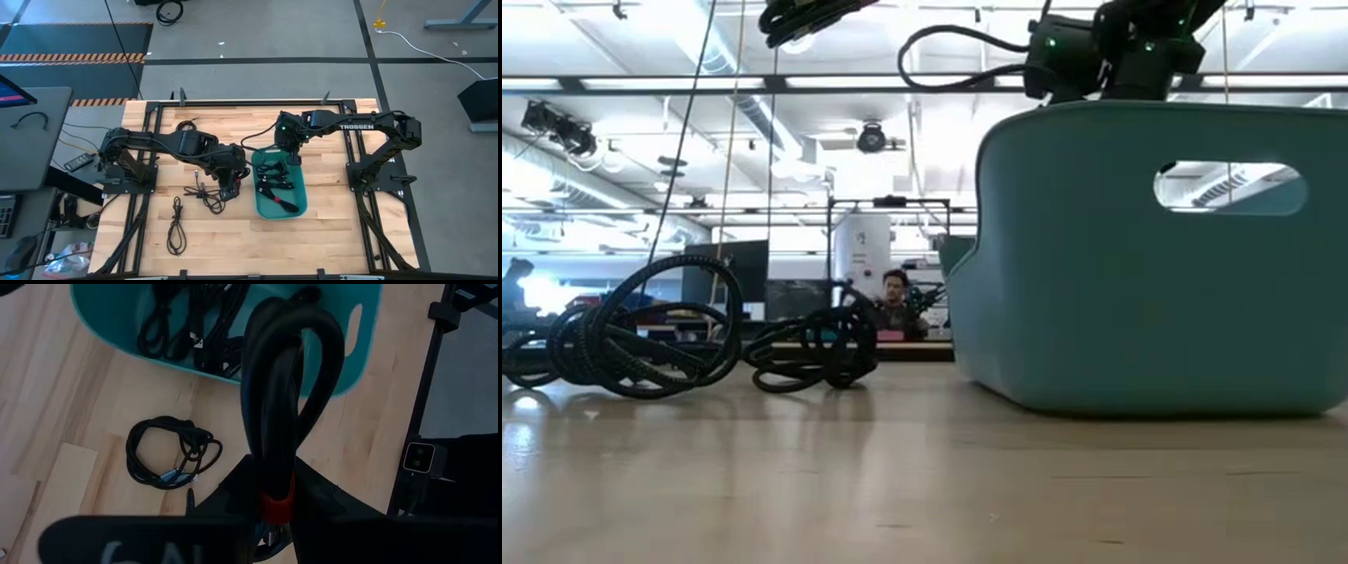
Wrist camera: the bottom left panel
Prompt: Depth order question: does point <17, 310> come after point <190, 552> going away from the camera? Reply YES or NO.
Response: YES

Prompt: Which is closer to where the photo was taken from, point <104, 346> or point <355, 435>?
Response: point <104, 346>

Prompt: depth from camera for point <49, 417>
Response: 11.9 in

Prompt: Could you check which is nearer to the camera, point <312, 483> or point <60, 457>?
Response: point <312, 483>

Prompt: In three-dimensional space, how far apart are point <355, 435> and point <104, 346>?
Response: 14.7 in

